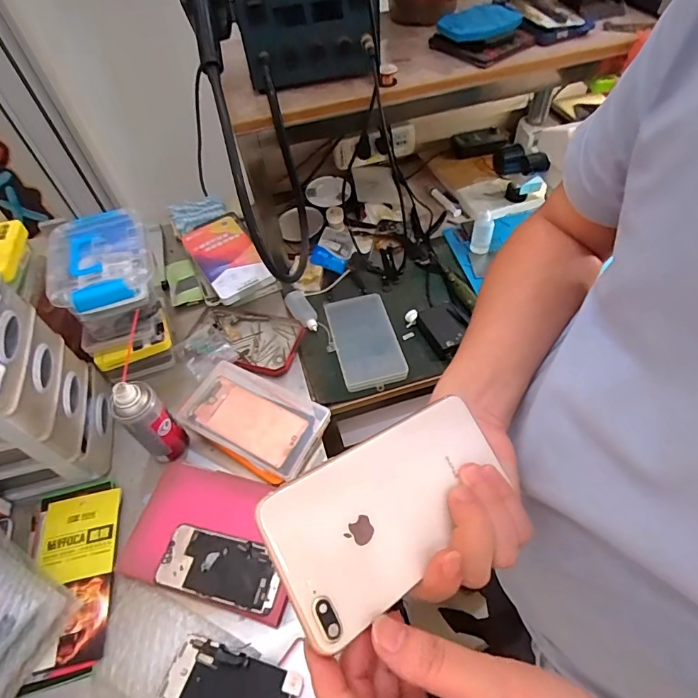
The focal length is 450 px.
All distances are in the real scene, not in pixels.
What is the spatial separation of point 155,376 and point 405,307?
418mm

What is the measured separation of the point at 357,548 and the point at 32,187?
5.433ft

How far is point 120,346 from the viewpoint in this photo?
64.1 cm

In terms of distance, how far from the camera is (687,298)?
9.06 inches

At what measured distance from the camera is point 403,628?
20.7 centimetres

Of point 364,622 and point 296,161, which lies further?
point 296,161

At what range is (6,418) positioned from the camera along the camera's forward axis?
0.463m

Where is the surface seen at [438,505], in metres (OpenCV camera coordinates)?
(0.052, 0.091, 0.262)

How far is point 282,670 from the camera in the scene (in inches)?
17.54

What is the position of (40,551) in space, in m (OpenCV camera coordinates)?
(-0.374, 0.246, 0.545)

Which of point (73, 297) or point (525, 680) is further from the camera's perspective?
point (73, 297)

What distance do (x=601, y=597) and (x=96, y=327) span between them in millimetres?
625

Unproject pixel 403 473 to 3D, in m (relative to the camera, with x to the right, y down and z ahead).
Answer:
(0.031, 0.072, 0.261)

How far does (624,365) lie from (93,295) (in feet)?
1.864

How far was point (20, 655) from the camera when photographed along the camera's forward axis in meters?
0.438

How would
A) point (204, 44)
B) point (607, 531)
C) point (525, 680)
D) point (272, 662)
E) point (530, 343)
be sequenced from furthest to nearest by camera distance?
point (204, 44), point (272, 662), point (530, 343), point (607, 531), point (525, 680)

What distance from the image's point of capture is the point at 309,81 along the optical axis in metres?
0.648

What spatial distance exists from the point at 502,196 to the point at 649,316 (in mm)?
725

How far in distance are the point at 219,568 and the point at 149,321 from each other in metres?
0.346

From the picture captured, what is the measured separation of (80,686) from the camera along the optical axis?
464mm

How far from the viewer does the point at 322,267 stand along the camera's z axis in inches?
32.56

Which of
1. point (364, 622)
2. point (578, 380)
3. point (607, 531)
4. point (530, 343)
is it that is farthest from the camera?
point (530, 343)
